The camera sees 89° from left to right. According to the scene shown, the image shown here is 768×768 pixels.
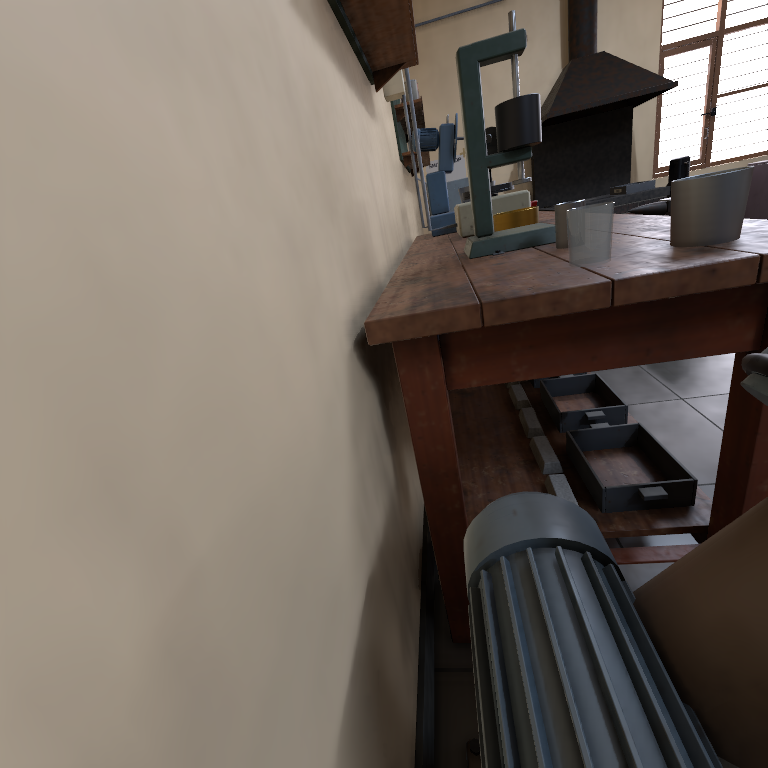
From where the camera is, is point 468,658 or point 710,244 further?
point 468,658

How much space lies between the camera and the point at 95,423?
7.01 inches

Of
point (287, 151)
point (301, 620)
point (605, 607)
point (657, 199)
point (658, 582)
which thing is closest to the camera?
point (605, 607)

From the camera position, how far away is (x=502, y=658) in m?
0.261

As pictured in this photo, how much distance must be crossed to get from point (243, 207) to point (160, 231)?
0.409 feet

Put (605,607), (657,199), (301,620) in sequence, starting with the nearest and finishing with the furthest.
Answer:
1. (605,607)
2. (301,620)
3. (657,199)

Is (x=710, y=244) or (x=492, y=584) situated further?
(x=710, y=244)

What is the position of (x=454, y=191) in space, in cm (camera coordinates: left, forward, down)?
(-59.8, 332.6, -163.2)

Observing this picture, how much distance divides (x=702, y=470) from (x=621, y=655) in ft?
4.749

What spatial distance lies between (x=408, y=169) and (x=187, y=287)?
3082 mm

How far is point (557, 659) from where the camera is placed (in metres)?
0.231

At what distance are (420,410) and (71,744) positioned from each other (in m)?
0.604

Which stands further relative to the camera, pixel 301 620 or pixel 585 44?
pixel 585 44

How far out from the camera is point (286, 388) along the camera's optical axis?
1.245 ft

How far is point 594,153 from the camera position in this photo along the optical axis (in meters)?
3.989

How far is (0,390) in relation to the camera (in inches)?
5.63

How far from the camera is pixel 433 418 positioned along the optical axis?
72.1 centimetres

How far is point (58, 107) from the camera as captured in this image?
0.595ft

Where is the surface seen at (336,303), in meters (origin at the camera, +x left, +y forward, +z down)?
(0.071, 0.590, -0.121)

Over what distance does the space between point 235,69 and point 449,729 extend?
1.142 metres

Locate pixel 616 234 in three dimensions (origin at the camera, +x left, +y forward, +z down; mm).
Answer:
(-534, 901, -343)

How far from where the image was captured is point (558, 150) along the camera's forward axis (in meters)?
4.014

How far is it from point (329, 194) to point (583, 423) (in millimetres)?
1029
